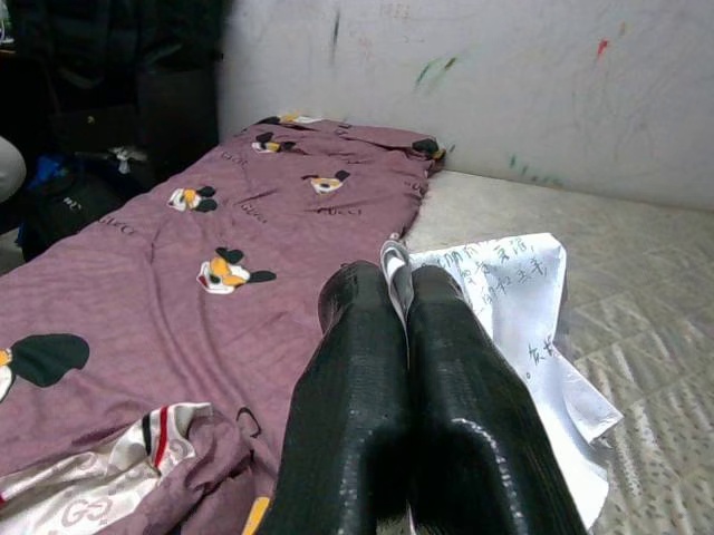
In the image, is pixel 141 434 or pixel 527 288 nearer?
pixel 527 288

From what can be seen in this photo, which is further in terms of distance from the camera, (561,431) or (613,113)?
(613,113)

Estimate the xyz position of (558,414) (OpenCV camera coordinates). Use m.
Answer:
(0.057, 0.042, 0.128)

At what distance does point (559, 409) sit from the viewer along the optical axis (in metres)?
0.128

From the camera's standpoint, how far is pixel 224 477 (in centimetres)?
40.7

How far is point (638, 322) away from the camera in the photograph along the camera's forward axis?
0.776 meters

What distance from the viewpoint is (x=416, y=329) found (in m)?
0.074

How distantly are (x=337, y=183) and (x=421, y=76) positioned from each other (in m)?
0.450

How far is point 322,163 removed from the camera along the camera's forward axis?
121.4 centimetres

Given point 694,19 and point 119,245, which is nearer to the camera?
point 119,245

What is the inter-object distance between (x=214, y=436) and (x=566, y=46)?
1.253 m

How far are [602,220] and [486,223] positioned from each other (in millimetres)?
326

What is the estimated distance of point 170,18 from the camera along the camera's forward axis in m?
1.077

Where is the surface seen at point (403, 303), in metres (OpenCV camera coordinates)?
(0.009, 0.007, 0.087)

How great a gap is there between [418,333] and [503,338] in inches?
2.44

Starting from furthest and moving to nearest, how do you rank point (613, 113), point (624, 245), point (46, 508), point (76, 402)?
point (613, 113)
point (624, 245)
point (76, 402)
point (46, 508)

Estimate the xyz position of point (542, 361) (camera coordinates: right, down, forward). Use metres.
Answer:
(0.053, 0.028, 0.129)

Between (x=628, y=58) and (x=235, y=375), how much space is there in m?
1.232

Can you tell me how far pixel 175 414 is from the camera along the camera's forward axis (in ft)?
1.417

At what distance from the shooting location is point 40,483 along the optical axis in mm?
392

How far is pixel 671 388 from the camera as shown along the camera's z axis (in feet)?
2.114

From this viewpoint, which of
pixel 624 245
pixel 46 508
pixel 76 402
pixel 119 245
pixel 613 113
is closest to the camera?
pixel 46 508

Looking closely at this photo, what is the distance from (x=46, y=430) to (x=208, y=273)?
13.20 inches
